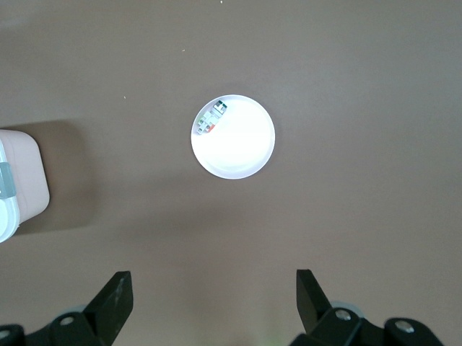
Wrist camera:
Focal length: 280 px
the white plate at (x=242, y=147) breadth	18.5 cm
